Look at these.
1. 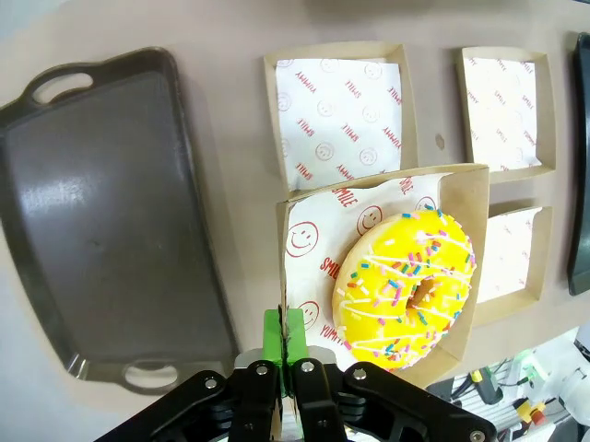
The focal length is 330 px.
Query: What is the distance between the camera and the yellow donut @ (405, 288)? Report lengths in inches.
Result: roughly 5.9 inches
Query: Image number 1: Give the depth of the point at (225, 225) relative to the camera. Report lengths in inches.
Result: roughly 13.6 inches
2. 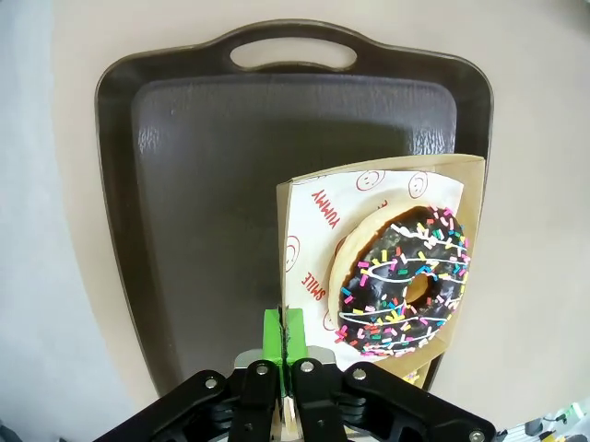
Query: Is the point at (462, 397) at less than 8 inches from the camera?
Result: no
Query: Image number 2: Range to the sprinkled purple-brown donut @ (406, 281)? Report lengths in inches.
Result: roughly 6.1 inches
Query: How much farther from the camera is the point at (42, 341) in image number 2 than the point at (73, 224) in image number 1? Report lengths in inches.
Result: 43.6 inches
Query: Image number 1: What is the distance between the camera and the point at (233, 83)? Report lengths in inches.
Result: roughly 11.8 inches
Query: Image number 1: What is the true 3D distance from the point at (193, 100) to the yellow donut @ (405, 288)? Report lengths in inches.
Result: roughly 10.4 inches
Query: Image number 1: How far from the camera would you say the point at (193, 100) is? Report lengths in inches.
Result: roughly 11.9 inches
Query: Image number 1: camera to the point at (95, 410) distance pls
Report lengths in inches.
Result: roughly 17.2 inches
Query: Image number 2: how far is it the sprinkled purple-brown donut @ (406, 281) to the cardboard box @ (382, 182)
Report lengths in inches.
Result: roughly 2.0 inches
